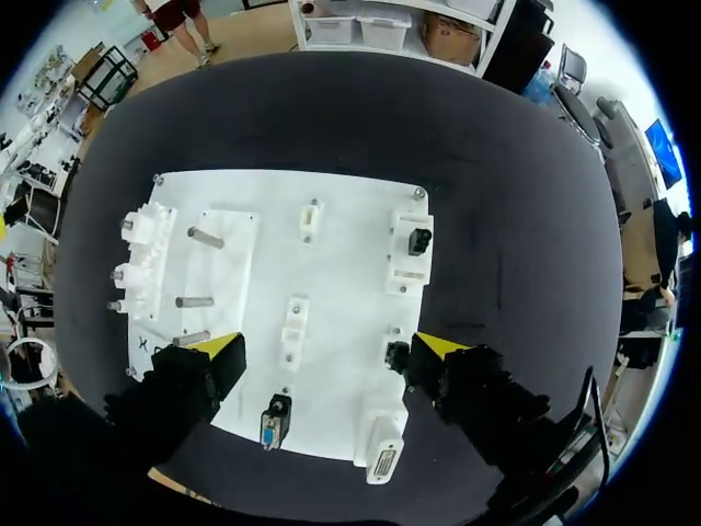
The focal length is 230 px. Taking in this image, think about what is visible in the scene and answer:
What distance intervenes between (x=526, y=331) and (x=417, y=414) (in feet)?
0.45

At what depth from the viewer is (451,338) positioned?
0.569ft

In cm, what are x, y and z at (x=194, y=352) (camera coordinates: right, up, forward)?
(-5.5, -3.7, 7.2)

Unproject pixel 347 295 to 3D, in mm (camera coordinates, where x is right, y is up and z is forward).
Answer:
(8, -30, 174)

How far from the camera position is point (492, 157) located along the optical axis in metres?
0.20

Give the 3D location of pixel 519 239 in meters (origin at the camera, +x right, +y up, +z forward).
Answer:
(0.185, 0.017, 0.182)

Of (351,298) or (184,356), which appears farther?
(351,298)

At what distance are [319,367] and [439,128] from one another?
0.846 feet

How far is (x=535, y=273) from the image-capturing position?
0.576ft

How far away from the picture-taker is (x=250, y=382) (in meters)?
0.17

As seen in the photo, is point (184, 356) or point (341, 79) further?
point (341, 79)

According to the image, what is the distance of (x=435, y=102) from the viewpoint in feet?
0.69

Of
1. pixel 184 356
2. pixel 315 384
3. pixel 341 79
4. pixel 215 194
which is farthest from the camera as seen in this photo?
pixel 341 79

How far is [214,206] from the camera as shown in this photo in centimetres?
19.1

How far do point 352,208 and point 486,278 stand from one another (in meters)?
0.14

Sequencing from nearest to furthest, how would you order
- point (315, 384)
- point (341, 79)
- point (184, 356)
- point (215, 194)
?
1. point (184, 356)
2. point (315, 384)
3. point (215, 194)
4. point (341, 79)

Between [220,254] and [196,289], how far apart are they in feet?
0.13

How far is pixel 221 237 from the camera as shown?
0.18 metres

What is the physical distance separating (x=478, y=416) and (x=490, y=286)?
163mm

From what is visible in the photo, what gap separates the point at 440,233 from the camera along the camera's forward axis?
0.614 ft

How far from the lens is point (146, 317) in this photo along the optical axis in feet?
0.56

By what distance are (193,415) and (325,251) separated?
14.5cm

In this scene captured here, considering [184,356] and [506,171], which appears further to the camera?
[506,171]
